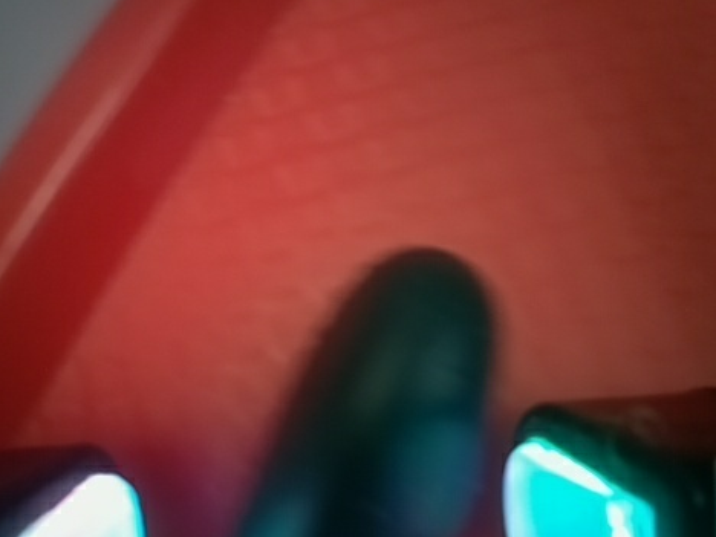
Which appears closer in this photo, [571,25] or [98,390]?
[98,390]

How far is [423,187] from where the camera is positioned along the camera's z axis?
9.5cm

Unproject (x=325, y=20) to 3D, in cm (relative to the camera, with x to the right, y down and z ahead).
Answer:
(-0.6, -5.0, 10.2)

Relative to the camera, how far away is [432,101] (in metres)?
0.10

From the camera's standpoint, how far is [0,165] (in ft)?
0.30

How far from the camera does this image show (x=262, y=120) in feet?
0.32

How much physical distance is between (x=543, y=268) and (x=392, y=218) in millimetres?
29

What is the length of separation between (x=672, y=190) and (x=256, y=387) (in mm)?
85

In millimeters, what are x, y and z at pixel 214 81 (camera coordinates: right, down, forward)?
(-28, -36, 98)

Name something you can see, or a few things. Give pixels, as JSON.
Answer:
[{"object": "pickle", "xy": [364, 470]}]

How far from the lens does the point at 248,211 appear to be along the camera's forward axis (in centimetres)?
9.2

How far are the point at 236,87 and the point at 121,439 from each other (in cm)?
6.8

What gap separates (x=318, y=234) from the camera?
3.61 inches

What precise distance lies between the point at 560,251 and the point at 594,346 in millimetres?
18

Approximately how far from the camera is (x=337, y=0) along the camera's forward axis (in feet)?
0.34

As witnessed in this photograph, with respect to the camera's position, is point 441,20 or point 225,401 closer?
point 225,401

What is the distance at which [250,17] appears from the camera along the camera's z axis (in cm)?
10.2

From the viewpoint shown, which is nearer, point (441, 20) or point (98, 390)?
point (98, 390)
